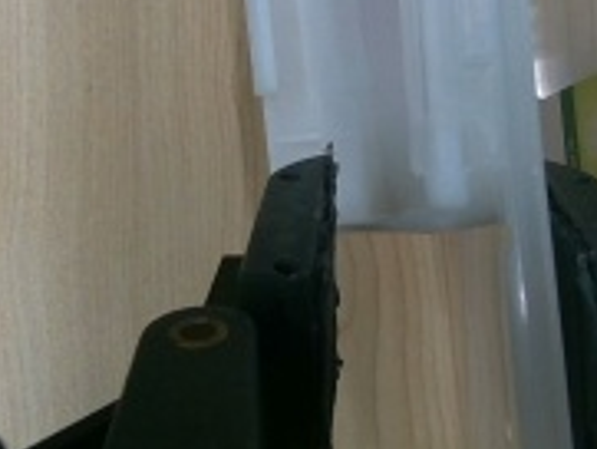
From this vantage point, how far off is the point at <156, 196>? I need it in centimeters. approx. 17.6 centimeters
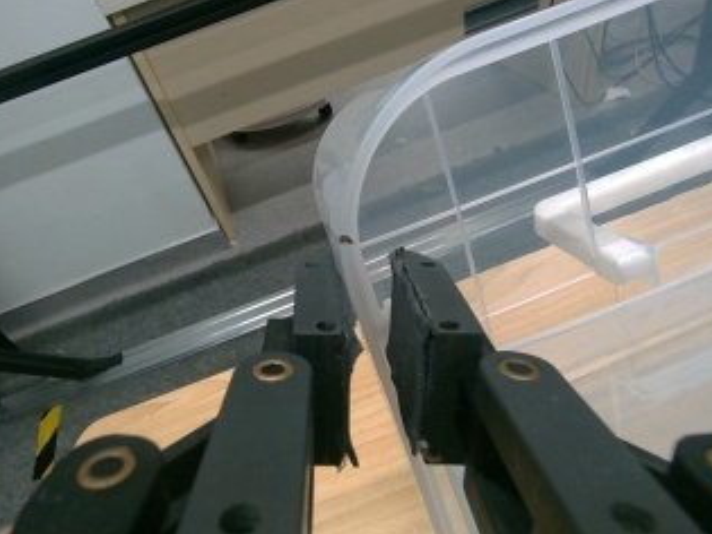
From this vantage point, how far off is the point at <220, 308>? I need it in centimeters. approx. 125.6 centimeters
